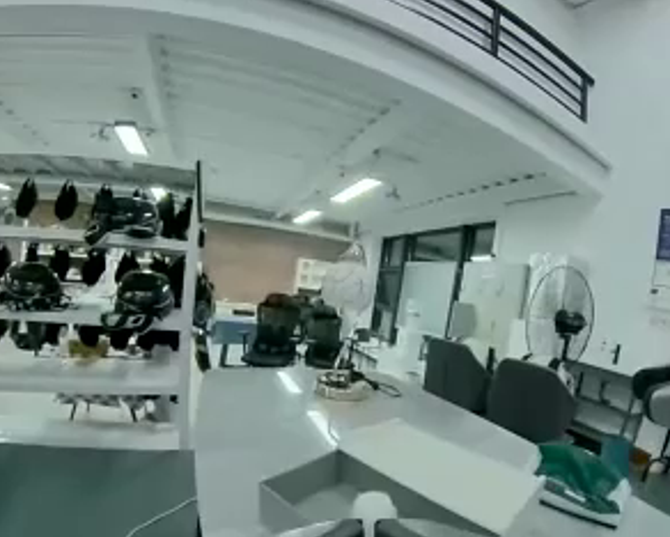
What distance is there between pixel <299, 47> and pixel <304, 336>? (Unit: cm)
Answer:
305.0 centimeters
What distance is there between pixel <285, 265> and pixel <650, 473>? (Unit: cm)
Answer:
534.0 centimeters
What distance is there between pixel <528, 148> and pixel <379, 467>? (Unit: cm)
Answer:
281.1 centimeters
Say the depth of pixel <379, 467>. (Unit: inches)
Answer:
14.2 inches
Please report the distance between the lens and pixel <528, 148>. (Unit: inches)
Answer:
97.5 inches
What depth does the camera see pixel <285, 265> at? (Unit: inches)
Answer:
224.5 inches
